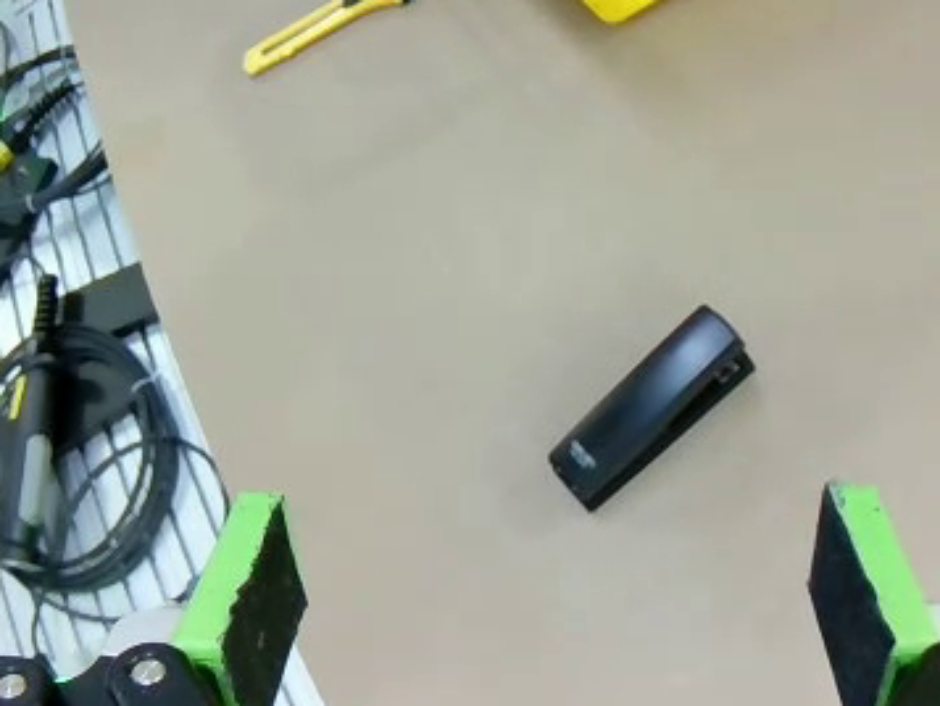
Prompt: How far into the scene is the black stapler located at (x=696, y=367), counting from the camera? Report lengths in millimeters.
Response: 459 mm

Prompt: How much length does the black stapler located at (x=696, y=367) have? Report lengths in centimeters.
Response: 11.2 cm

